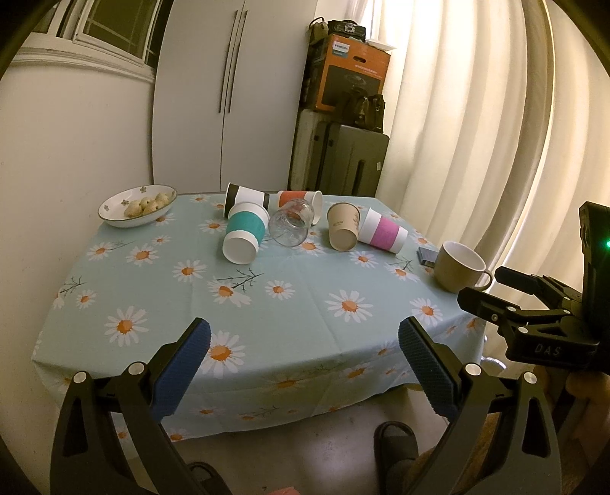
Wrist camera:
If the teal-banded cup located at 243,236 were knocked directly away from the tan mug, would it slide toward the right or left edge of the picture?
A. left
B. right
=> A. left
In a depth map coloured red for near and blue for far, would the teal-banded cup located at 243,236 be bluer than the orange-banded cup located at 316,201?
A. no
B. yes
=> A. no
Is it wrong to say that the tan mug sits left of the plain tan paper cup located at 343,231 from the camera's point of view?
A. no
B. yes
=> B. yes
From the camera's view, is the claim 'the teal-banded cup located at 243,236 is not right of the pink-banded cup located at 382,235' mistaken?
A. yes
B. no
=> B. no
